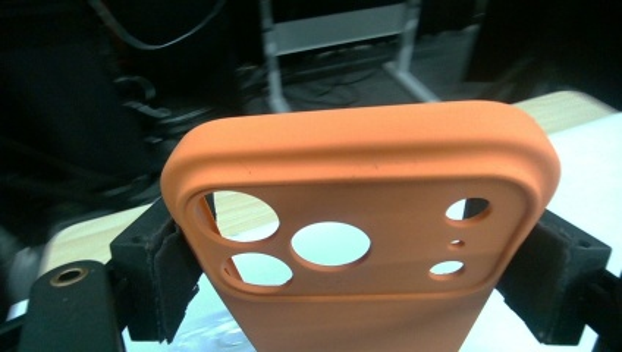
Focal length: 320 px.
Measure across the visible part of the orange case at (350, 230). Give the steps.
Real size: about 6.8 cm
Edges: (188, 238), (535, 222)
Size in pixels = sqrt((535 - 188)^2 + (238 - 222)^2) = 347 px
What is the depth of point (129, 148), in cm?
116.0
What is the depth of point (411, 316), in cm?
8.3
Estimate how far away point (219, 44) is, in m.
1.253
